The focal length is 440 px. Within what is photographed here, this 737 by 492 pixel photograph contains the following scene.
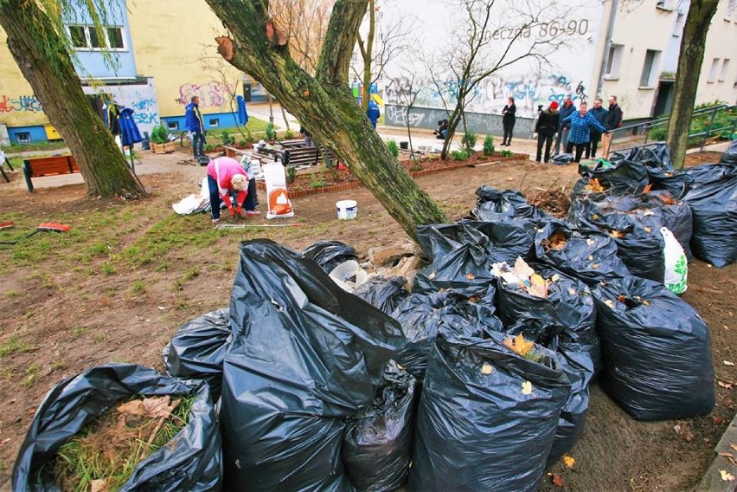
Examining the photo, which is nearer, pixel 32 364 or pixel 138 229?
pixel 32 364

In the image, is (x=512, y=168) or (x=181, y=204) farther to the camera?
(x=512, y=168)

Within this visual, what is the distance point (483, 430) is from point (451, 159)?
9264mm

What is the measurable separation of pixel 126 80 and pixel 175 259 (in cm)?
1467

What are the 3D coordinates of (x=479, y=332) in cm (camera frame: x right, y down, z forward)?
(55, 42, 217)

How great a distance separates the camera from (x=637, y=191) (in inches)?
179

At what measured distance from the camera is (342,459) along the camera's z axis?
6.38 ft

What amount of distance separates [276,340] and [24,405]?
5.87 feet

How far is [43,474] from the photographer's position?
147 cm

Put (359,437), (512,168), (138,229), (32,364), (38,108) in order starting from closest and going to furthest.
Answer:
(359,437) → (32,364) → (138,229) → (512,168) → (38,108)

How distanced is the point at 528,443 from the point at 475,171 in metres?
7.98

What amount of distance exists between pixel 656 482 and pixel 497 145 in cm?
1315

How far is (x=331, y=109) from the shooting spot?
2.98m

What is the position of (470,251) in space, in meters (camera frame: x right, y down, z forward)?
(0.67, 0.04, 2.91)

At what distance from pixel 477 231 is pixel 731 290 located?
2.54 meters

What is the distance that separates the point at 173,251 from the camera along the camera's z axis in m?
5.26

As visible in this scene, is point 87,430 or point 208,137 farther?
point 208,137

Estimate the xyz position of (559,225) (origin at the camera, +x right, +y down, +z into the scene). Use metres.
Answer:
(1.47, -0.16, 3.41)

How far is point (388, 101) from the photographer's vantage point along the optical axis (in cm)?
2019

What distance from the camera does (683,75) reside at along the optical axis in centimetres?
636

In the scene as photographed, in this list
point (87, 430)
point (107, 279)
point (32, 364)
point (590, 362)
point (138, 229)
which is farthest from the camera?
point (138, 229)

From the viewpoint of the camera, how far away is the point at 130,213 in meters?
7.00

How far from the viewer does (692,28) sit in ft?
20.4
